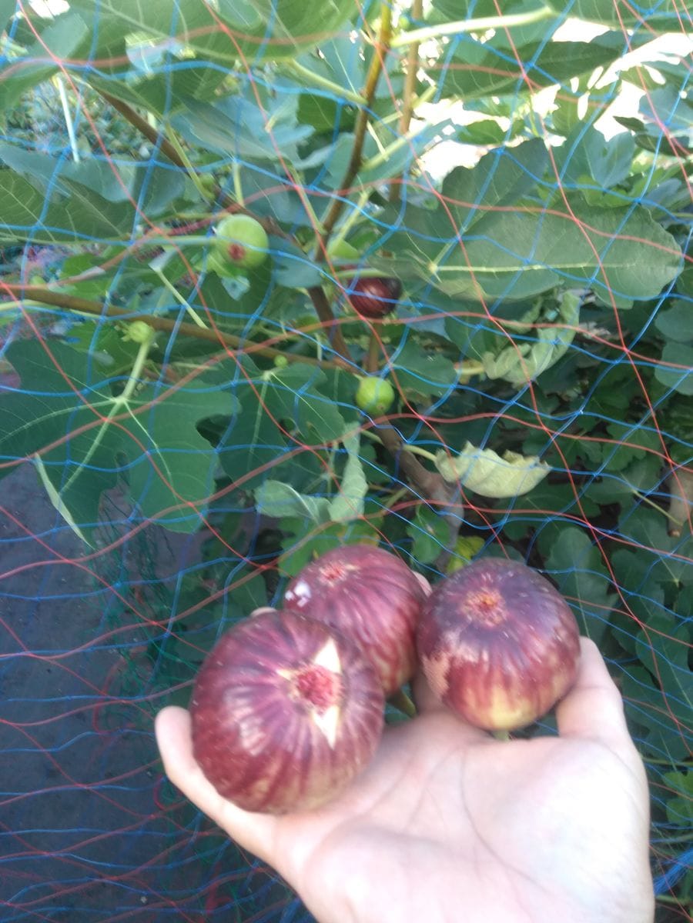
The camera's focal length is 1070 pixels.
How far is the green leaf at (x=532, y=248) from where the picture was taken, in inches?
approximately 26.5 inches
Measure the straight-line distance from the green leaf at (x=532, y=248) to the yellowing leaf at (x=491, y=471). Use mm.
approximately 153 millimeters
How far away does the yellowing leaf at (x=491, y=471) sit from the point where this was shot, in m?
approximately 0.731 meters
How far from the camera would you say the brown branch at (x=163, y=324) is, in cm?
approximately 68.9 centimeters
